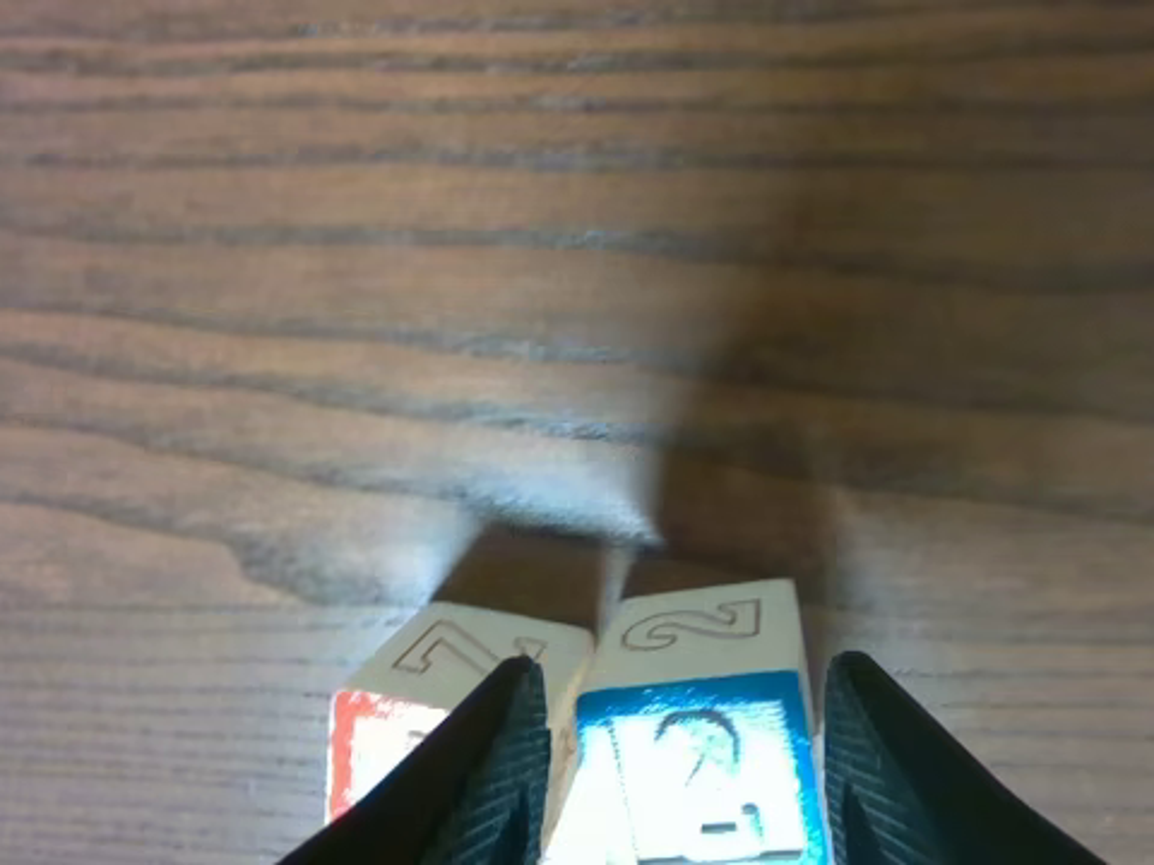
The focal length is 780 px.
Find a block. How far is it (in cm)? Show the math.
Pixel: (696, 791)
Opposite edges: (578, 722), (809, 722)
Size in the image = 809 − 578 = 231 px
Physical size ≈ 3.0 cm
Distance from the camera = focal length × physical size ÷ size in the image = 780 × 3.0 ÷ 231 = 10.1 cm
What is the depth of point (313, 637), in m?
0.14
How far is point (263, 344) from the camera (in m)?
0.13
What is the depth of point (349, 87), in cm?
12.0
